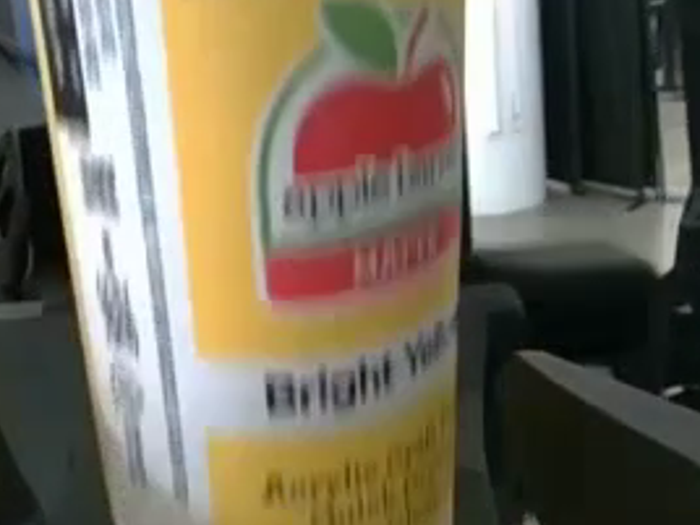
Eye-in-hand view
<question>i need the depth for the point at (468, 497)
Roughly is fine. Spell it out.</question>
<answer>one hundred thirty-six millimetres</answer>
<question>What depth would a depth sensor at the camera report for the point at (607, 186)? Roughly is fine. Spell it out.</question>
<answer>four thousand five hundred twenty-seven millimetres</answer>
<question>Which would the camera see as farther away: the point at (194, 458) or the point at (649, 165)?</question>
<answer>the point at (649, 165)</answer>
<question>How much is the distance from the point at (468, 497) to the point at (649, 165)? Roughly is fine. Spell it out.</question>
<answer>four thousand three hundred ninety-eight millimetres</answer>
